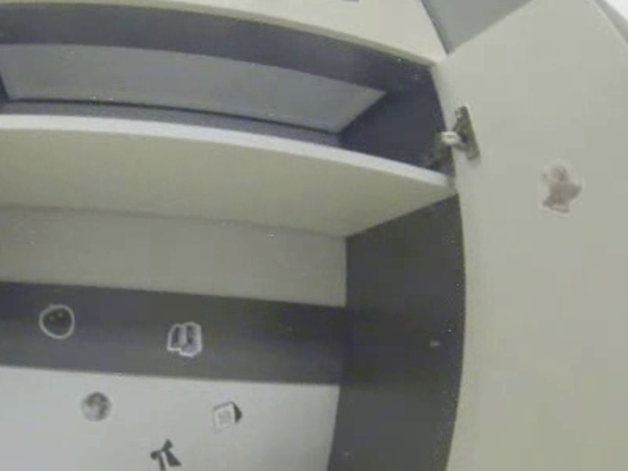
1. More than 380 mm between the camera and the white two-door cabinet at x=176, y=159? (Y/N)
Y
2. More than 1600 mm between the camera and the spot at pixel x=310, y=375? (Y/N)
N
3. More than 400 mm between the camera and the spot at pixel x=68, y=306? (Y/N)
Y
4. More than 1000 mm between the camera and the spot at pixel x=382, y=221? (Y/N)
N
5. More than 400 mm between the camera and the spot at pixel x=362, y=387? (Y/N)
Y
